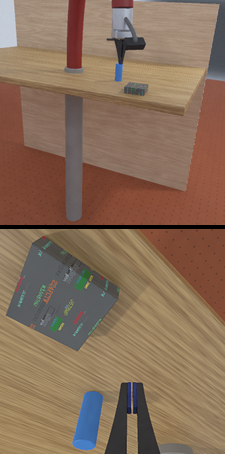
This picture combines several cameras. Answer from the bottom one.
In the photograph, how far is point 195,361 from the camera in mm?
232

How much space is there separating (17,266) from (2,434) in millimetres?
377

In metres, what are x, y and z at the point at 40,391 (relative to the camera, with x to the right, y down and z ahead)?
(-0.107, 0.075, 0.304)

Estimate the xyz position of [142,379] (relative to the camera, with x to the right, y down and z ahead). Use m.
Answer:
(0.042, 0.052, 0.264)

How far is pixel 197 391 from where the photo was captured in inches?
10.62

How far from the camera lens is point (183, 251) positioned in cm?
92.3

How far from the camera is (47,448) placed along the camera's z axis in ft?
1.481

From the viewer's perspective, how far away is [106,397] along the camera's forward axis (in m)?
0.300

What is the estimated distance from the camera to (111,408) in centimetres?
31.8

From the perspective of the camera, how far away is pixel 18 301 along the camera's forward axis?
17.5 centimetres

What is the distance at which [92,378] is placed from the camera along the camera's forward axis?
10.75 inches

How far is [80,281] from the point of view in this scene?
0.156 meters

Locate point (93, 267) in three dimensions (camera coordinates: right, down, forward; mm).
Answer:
(-15, -65, 172)
